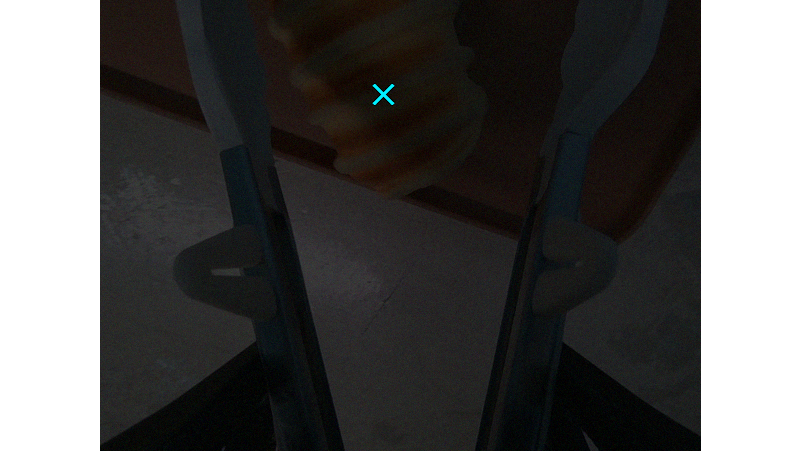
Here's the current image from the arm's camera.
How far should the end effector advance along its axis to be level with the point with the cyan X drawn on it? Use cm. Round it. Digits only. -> 5
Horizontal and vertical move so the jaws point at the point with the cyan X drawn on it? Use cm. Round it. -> 1 to the left / 6 up
